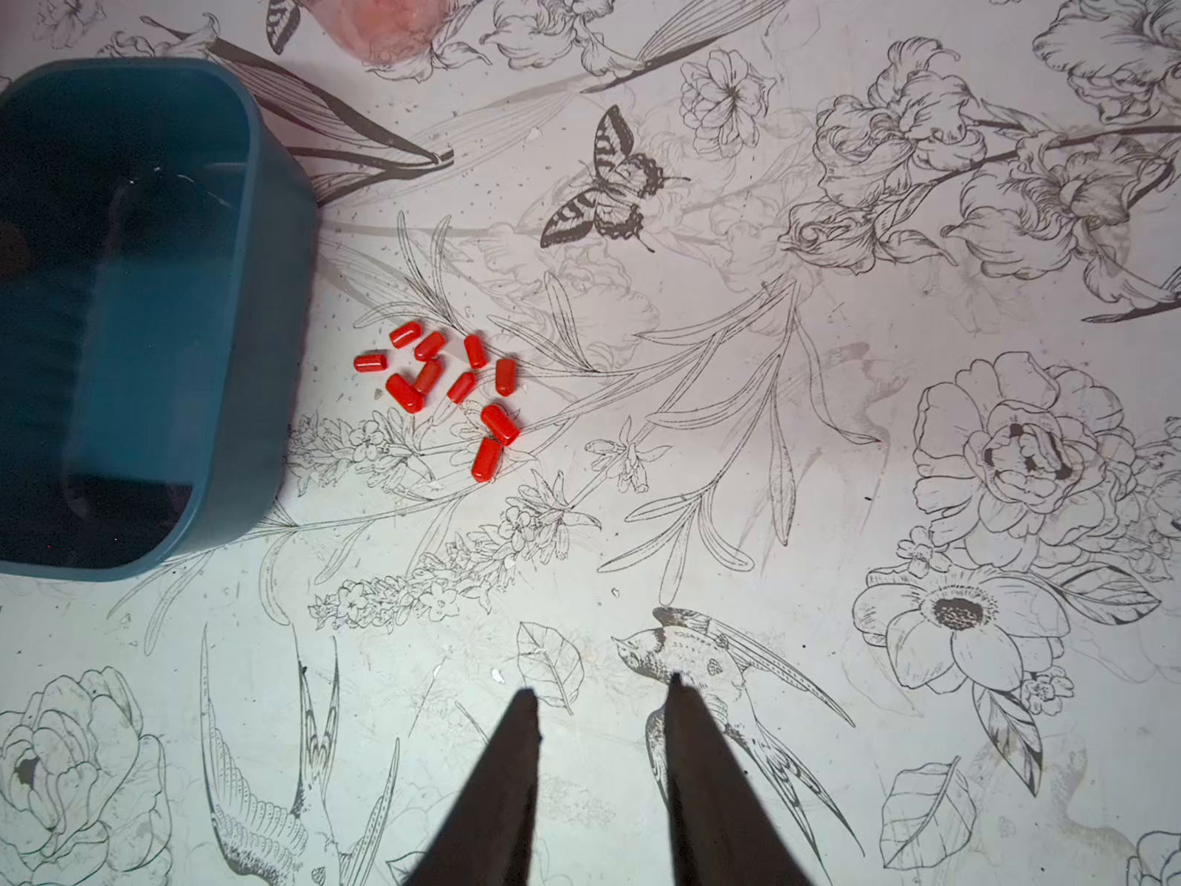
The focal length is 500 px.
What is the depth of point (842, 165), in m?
0.283
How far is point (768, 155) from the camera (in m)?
0.288
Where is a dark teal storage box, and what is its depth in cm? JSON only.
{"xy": [102, 404], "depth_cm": 30.9}
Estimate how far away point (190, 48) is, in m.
0.337
